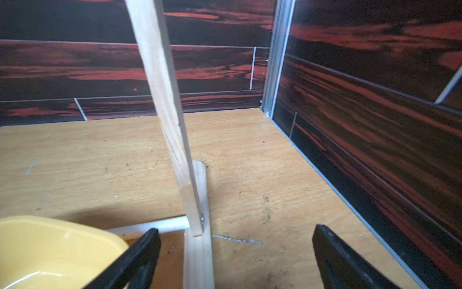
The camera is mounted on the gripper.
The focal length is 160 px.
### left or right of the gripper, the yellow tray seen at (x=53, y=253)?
left

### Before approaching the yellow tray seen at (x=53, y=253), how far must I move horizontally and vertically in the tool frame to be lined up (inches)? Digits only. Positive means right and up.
-6.6, -2.5

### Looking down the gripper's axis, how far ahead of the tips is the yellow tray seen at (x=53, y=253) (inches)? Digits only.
1.1

